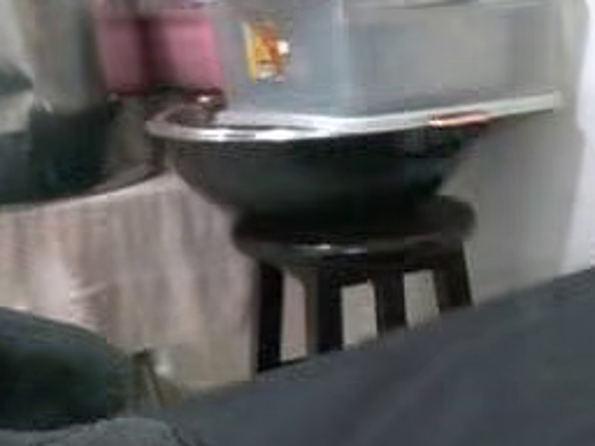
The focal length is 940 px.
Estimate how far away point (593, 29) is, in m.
0.946
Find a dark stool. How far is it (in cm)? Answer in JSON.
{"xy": [328, 256], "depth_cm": 91.7}
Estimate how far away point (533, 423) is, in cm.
46.5
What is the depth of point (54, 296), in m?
1.056
